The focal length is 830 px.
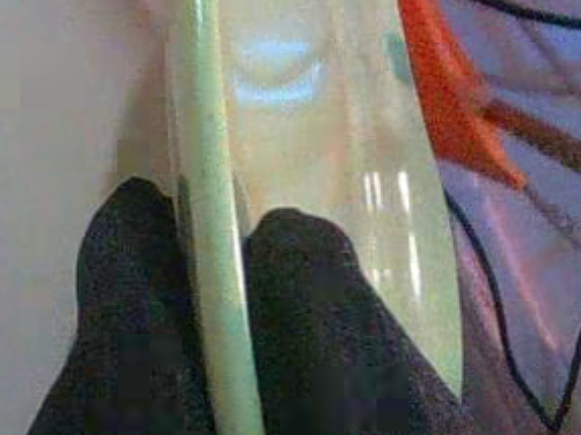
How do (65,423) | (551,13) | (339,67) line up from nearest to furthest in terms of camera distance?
1. (65,423)
2. (339,67)
3. (551,13)

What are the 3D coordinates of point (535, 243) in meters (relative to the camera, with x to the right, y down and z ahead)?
(0.164, 0.019, 0.593)

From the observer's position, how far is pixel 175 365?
0.066 meters

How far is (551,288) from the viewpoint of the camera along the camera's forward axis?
600 mm

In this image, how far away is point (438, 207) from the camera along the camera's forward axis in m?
0.218

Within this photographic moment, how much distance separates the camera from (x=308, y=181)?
0.569 ft

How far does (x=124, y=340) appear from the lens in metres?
0.067

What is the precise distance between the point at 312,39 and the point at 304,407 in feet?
0.402

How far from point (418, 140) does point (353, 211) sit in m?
0.031

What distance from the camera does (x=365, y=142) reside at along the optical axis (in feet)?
0.635

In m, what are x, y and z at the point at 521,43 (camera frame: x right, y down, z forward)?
(0.143, -0.109, 0.543)

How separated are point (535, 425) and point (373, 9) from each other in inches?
19.06

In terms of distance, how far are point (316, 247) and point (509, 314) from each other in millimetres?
550

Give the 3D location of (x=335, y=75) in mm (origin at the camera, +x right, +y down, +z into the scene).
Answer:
(9, -31, 184)

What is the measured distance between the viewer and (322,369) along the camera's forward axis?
6.7 centimetres

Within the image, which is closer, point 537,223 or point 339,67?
point 339,67

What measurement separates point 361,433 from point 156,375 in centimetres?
1.6

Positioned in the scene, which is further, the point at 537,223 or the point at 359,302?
the point at 537,223

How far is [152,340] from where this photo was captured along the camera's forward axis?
67mm

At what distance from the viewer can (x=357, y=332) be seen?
2.76 inches

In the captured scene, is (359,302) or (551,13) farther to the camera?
(551,13)

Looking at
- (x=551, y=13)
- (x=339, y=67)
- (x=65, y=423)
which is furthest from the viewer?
(x=551, y=13)

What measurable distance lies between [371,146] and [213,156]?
0.130 meters
